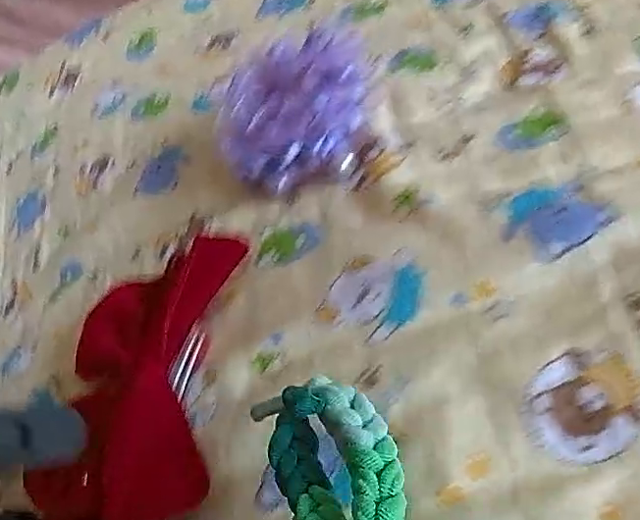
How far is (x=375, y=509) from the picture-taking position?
113 mm

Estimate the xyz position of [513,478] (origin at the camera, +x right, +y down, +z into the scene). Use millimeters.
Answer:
(48, 52, 136)

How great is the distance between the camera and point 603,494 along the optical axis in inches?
4.87

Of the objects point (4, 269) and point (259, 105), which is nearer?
point (259, 105)

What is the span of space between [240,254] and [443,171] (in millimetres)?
82

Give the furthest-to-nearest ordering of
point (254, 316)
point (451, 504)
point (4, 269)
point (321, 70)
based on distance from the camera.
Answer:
point (4, 269) > point (321, 70) > point (254, 316) > point (451, 504)

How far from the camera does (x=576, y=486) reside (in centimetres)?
12.8

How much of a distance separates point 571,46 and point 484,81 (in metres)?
0.048

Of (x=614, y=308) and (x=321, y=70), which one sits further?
(x=321, y=70)

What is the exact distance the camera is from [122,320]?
223 millimetres

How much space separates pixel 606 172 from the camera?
0.627 feet

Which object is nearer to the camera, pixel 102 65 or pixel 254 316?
pixel 254 316

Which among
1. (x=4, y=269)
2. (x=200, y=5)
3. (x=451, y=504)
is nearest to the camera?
(x=451, y=504)

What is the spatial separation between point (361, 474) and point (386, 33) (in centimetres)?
25.2

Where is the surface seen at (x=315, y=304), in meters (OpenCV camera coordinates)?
(-0.001, 0.015, 0.202)

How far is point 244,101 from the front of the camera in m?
0.255

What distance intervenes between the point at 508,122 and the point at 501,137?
1.1 cm

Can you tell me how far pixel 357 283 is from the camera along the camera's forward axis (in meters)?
0.200

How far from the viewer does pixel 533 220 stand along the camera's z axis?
0.185 m

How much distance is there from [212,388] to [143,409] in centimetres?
3.7

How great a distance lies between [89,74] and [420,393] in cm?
34.8

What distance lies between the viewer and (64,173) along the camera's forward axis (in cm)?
35.7

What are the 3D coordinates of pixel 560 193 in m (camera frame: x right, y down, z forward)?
(0.078, -0.025, 0.190)
